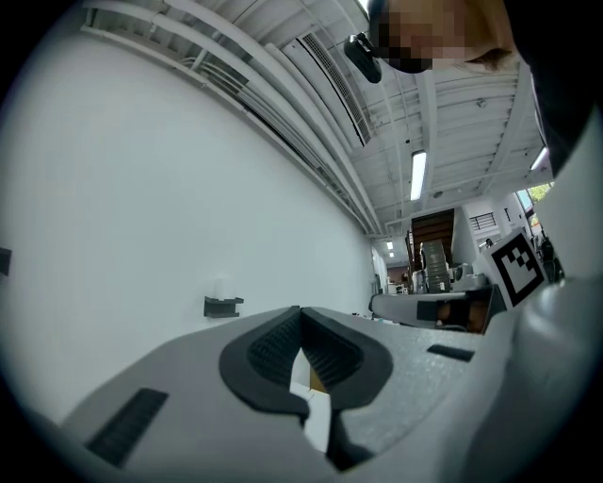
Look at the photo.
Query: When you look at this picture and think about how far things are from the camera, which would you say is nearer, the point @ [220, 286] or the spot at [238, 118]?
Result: The point @ [220, 286]
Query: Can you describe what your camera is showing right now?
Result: A fisheye view past a pair of dark gripper fingers shows an indoor room with a plain white wall, pipes along an open ceiling, and a person leaning in at the upper right.
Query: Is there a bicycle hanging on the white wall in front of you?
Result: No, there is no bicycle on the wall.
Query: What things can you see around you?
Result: Gripper fingers, white wall, ceiling pipes, ceiling light, a black-and-white square marker, a person
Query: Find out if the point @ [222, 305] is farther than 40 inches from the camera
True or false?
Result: False
